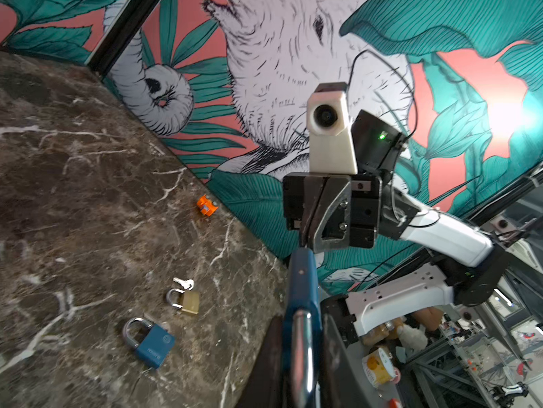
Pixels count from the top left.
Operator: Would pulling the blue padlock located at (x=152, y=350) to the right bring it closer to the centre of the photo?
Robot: yes
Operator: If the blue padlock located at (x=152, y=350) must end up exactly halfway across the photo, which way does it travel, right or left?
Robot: right
